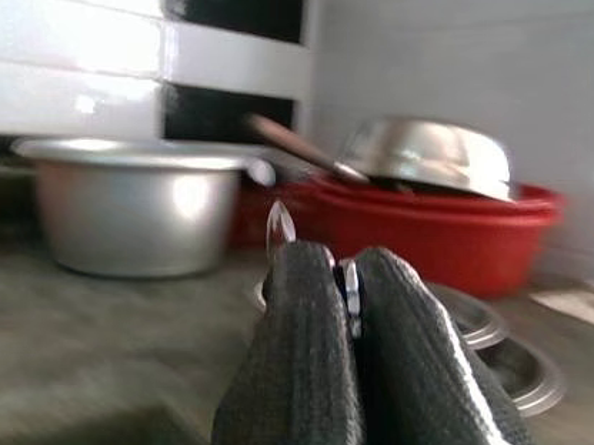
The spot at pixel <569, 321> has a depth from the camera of 22.3 inches.
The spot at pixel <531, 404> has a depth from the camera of 12.6 inches.
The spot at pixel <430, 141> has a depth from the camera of 24.3 inches.
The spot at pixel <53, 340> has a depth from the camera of 16.2 inches.
